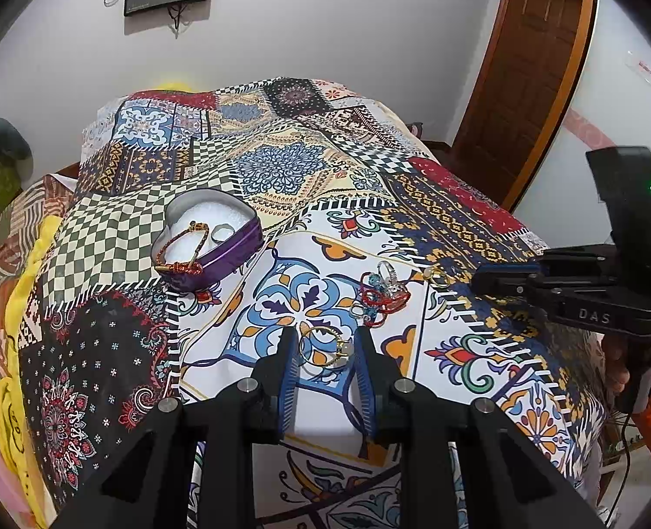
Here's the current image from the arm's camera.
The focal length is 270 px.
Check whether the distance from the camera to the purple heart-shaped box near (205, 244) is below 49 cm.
yes
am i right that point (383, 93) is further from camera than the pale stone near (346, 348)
yes
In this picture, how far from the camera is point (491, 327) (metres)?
0.152 m
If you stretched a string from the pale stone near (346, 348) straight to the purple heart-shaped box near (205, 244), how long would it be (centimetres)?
14.2 cm
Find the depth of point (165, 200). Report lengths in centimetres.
27.8 cm
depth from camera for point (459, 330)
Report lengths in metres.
0.153 m
